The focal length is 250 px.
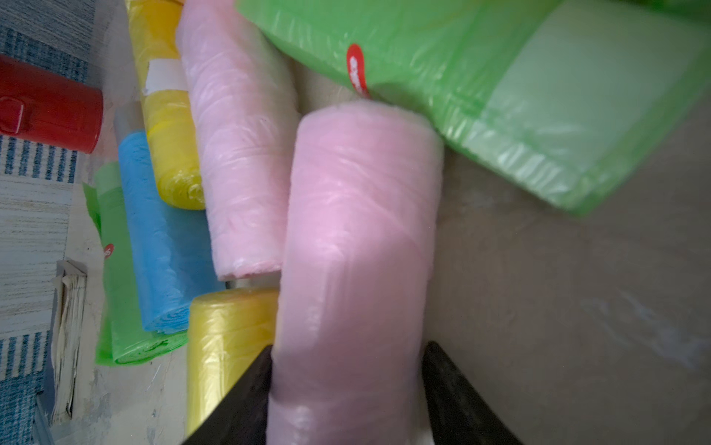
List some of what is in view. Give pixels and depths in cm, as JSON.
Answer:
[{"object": "short pink roll", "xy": [358, 231], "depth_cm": 7.7}]

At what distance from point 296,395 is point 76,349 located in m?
0.467

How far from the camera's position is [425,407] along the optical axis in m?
0.093

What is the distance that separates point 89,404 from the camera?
30.7 centimetres

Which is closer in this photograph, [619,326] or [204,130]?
[619,326]

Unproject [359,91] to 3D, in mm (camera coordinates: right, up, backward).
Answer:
(3, 46, -95)

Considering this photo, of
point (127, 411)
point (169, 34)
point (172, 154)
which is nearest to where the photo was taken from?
point (172, 154)

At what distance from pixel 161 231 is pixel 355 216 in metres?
0.137

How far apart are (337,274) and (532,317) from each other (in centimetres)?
6.9

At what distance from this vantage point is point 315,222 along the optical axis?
79 mm

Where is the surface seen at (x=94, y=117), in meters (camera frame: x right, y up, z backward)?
(-0.362, 0.136, -0.351)

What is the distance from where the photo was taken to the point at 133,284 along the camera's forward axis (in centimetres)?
16.9

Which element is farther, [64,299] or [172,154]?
[64,299]

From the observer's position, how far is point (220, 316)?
10.8 cm

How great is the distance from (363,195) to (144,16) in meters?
0.203

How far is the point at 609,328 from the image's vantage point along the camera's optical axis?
0.247 feet

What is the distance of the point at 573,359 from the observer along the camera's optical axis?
0.260ft

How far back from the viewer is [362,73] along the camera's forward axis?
0.283ft
